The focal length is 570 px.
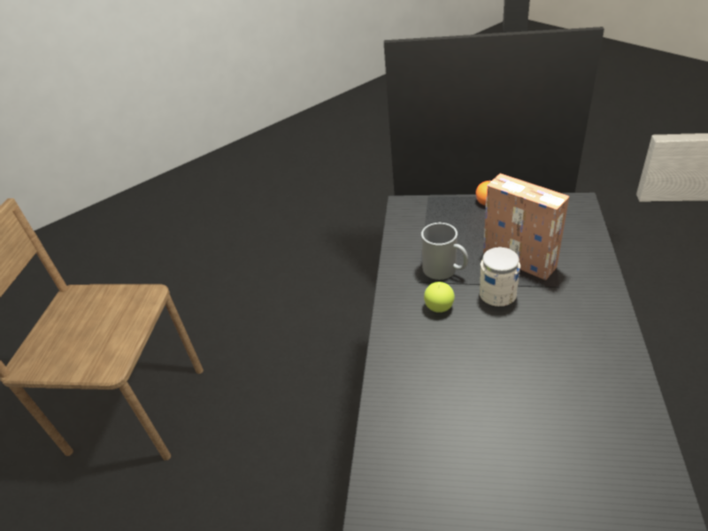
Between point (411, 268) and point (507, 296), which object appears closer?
point (507, 296)

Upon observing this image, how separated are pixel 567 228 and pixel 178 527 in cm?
150.1

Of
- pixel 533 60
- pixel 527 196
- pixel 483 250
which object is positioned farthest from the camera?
pixel 533 60

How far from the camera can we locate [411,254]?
1.50 m

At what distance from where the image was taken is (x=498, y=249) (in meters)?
1.30

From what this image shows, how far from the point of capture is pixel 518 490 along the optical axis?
39.11 inches

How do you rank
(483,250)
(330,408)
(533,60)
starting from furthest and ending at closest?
(330,408)
(533,60)
(483,250)

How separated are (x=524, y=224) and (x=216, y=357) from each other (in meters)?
1.48

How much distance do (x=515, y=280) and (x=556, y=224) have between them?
153mm

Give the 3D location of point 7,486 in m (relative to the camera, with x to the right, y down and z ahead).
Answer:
(-1.218, 0.776, 1.994)

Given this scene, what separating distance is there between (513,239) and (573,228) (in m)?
0.25

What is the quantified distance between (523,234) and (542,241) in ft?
0.16

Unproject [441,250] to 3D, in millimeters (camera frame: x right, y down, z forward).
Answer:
(207, -37, 1347)

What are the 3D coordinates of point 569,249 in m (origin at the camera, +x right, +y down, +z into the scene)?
(0.550, -0.042, 1.448)

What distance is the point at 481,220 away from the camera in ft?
5.14

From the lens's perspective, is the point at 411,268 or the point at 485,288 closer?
the point at 485,288

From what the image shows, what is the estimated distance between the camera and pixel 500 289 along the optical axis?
1280 mm

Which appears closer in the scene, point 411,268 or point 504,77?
point 411,268

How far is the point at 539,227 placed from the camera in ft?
4.24

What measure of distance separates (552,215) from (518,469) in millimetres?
546

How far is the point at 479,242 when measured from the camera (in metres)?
1.50

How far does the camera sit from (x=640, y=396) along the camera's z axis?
3.636ft

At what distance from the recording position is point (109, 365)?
1752 mm
